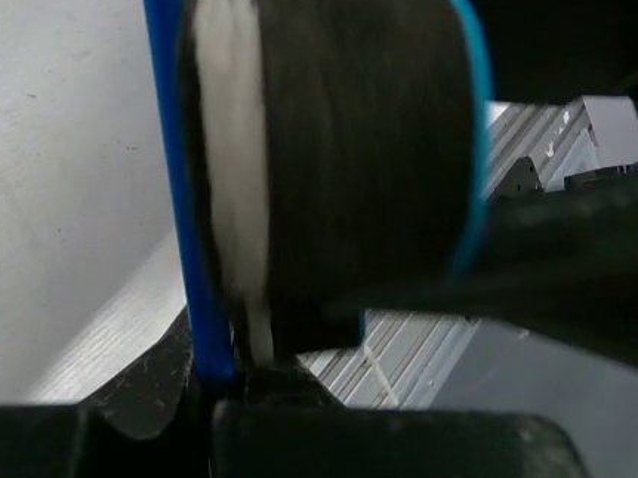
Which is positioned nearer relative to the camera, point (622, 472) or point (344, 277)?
point (344, 277)

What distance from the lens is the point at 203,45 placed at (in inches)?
2.19

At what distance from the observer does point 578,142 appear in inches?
29.99

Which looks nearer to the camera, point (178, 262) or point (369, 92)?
point (369, 92)

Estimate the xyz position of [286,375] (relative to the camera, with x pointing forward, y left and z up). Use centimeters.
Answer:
(9.2, 0.5, -2.1)

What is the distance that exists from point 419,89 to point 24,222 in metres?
0.254

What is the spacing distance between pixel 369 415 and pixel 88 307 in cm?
27.1

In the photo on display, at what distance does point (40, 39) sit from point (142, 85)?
0.191 ft

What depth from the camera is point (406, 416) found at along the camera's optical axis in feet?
0.117

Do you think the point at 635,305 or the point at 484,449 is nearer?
the point at 484,449

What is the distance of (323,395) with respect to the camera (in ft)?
0.277

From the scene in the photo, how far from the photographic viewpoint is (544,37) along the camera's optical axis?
0.238 feet

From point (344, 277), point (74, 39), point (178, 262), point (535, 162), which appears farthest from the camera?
point (535, 162)

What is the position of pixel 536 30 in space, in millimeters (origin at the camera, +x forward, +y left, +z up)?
(70, -25, 24)

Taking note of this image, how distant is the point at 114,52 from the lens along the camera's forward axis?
0.302 m

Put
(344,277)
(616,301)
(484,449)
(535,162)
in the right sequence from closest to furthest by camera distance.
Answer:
(484,449) → (344,277) → (616,301) → (535,162)

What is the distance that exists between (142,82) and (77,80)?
0.127 ft

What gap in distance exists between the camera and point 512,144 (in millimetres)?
638

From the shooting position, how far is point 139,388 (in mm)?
85

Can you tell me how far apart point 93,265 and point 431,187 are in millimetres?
260

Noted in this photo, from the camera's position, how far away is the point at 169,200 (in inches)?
12.53

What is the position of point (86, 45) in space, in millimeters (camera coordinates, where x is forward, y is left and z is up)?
(290, 121, 101)

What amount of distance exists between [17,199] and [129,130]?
2.86 inches
